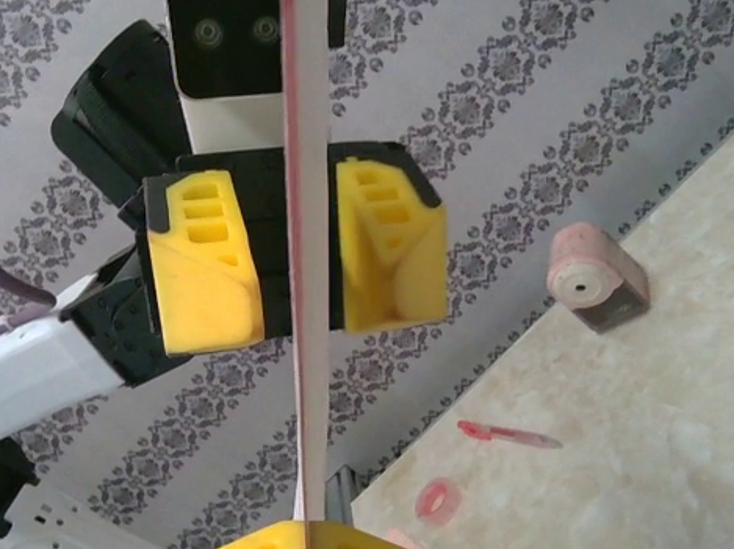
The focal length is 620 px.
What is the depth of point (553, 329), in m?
0.646
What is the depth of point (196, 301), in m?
0.153
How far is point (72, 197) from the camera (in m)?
0.686
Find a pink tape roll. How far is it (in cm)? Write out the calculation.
Position in the image: (437, 502)
Edges: (425, 521), (451, 480)
Span in pixels = √((451 − 425)² + (521 − 480)²) = 49 px
Actual span ≈ 4.8 cm
Depth = focal length × actual span / span in pixels = 620 × 4.8 / 49 = 60.7 cm
